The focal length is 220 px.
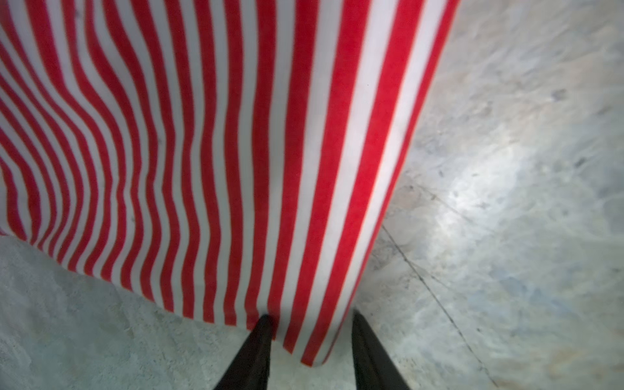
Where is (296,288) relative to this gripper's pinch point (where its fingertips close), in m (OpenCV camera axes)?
(-0.004, -0.017, -0.005)

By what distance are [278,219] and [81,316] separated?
17.0 cm

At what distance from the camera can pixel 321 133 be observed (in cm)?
6.9

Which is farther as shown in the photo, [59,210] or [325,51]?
[59,210]

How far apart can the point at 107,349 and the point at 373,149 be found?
214 millimetres

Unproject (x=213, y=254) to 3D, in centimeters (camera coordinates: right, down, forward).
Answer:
(-4.2, 2.3, 9.6)

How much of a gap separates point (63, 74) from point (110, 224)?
0.198ft

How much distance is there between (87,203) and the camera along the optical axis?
0.347 feet

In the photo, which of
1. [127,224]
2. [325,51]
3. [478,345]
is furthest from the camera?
[127,224]

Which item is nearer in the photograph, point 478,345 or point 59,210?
point 478,345

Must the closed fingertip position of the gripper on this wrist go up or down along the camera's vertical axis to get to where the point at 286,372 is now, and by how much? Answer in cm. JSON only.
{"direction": "down", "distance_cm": 3.4}

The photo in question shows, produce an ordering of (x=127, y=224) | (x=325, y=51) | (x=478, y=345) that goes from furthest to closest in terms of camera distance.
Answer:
1. (x=127, y=224)
2. (x=478, y=345)
3. (x=325, y=51)

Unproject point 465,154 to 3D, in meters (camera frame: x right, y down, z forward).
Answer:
(0.047, -0.013, 0.065)

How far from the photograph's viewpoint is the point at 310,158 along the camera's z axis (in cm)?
7.2

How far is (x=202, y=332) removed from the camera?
12.1cm

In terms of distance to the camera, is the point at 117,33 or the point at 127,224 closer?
the point at 117,33

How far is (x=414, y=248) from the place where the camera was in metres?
0.08

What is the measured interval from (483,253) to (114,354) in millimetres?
226

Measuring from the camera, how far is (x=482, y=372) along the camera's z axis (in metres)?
0.09

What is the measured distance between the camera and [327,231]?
78mm

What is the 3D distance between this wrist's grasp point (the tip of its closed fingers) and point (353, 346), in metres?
0.02

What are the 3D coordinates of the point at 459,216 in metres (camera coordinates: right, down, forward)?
(0.049, 0.005, 0.071)

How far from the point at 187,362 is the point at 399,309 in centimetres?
13.1

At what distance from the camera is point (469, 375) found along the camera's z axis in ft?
0.29

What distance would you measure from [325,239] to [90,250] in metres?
0.13

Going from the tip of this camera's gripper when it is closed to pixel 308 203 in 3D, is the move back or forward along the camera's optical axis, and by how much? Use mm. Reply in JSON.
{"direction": "back", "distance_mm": 17}

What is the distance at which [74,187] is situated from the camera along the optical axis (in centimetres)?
10.5
